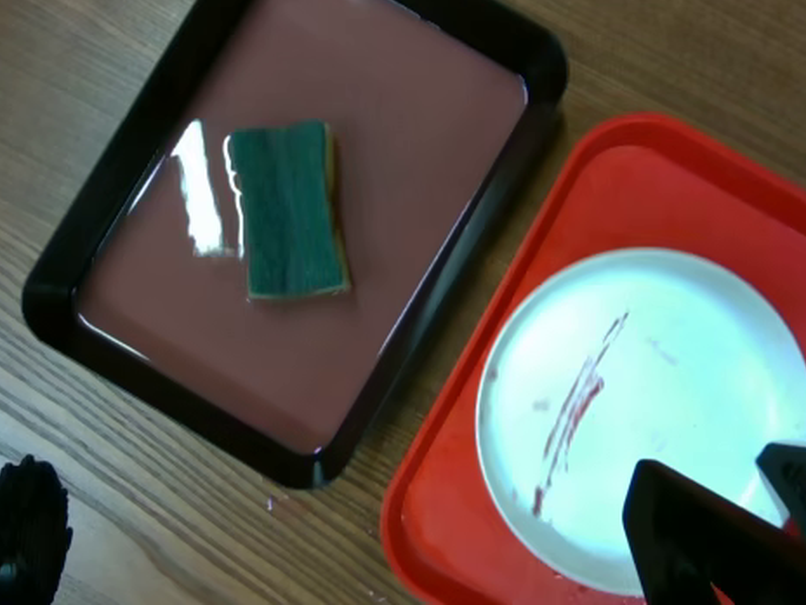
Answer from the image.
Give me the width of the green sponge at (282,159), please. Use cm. The green sponge at (282,159): about 4.6 cm.
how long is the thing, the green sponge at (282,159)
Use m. Roughly 0.088 m.
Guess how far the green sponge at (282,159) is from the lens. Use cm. It's roughly 29.4 cm from the lens.
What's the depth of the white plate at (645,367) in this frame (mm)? 319 mm.
